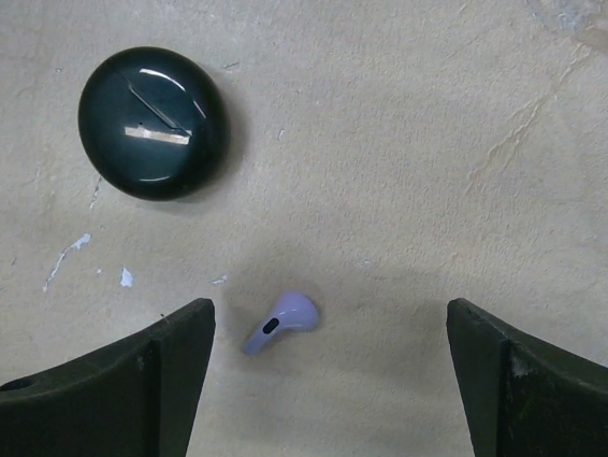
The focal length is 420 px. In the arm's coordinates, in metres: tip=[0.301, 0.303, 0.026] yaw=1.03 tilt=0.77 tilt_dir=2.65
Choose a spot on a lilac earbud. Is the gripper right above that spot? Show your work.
Lilac earbud: pixel (294, 312)
Where the gripper would land: (332, 301)
Offset right in the image ≈ -0.014 m
Offset up in the image ≈ -0.002 m
Image right, in the arm's axes = (cos(yaw), sin(yaw)) = (cos(1.03), sin(1.03)) = (0.515, 0.857)
Image up, in the arm's axes = (-sin(yaw), cos(yaw)) = (-0.857, 0.515)
Move = offset right × image right + offset up × image up = -0.014 × (0.515, 0.857) + (-0.002) × (-0.857, 0.515) = (-0.005, -0.013) m
Target = tip + move = (0.301, 0.303) + (-0.005, -0.013) = (0.296, 0.290) m
Length of the move = √((-0.005)² + (-0.013)²) = 0.014 m
Lined up (within 0.02 m)? 0.014 < 0.02, so yes
